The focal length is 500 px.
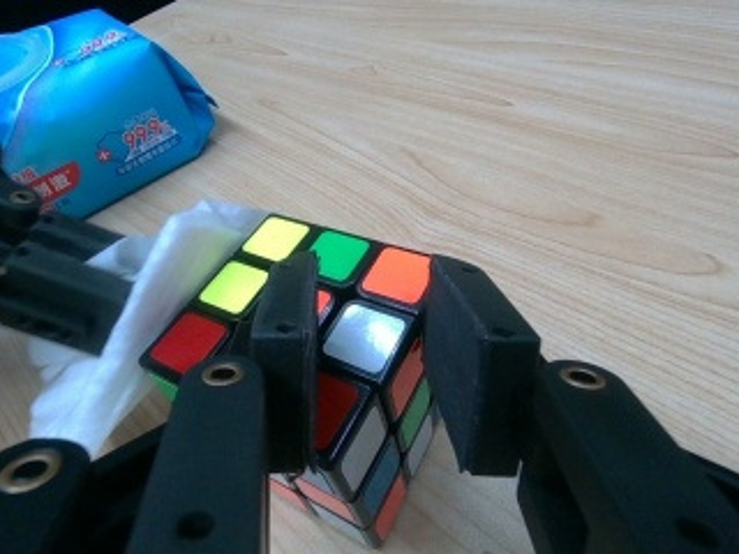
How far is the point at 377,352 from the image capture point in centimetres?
8.9

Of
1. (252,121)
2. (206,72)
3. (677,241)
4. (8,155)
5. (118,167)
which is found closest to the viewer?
(677,241)

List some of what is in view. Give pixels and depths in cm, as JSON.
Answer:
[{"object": "blue wipes pack", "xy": [81, 109], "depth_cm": 22.4}, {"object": "puzzle cube", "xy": [331, 335], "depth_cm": 9.2}]

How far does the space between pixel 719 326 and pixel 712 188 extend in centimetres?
6.7

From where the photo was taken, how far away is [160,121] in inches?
9.91

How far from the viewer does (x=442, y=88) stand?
0.942 feet

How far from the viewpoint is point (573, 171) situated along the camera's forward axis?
0.22 meters

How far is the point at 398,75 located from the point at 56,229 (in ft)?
0.78

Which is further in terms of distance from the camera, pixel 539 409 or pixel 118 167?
pixel 118 167

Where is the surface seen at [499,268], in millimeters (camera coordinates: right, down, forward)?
(47, -3, 190)

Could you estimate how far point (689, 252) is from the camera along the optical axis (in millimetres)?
183

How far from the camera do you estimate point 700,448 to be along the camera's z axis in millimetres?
138

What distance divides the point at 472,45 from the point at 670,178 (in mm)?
161

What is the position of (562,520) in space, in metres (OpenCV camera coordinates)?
(0.024, 0.031, 0.067)

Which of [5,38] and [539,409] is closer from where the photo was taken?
[539,409]

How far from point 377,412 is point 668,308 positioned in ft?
0.41

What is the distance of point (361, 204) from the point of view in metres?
0.23

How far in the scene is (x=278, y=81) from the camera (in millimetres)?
330
